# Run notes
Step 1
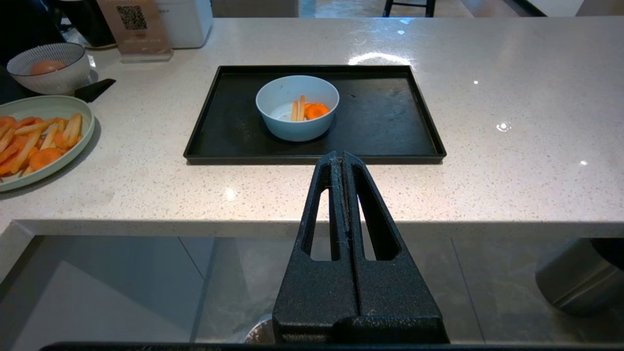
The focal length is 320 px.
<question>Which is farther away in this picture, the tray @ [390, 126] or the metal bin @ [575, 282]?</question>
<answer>metal bin</answer>
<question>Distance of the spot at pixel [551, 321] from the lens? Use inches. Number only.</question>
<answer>42.7</answer>
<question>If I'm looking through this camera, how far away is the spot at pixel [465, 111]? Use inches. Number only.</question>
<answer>21.0</answer>
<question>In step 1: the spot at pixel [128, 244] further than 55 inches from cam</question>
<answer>no</answer>
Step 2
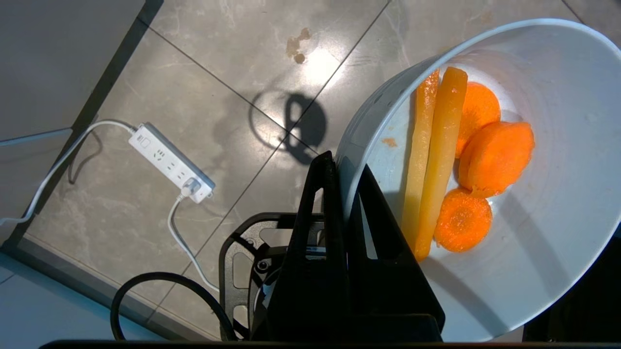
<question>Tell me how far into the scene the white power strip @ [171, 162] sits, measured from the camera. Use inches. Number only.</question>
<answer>28.1</answer>
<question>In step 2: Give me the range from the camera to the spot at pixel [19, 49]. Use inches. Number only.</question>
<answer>15.6</answer>
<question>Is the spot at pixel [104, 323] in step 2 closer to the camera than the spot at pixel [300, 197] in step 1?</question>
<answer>no</answer>
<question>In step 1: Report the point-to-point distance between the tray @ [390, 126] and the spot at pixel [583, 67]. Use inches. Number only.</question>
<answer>18.6</answer>
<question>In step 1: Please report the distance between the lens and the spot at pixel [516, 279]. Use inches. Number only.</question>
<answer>46.6</answer>
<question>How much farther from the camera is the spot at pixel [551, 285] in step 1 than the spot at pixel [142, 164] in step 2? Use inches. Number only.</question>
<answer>14.5</answer>
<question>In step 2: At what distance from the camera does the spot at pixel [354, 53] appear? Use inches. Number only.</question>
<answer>27.5</answer>
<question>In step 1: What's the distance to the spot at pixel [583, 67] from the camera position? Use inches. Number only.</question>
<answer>25.0</answer>
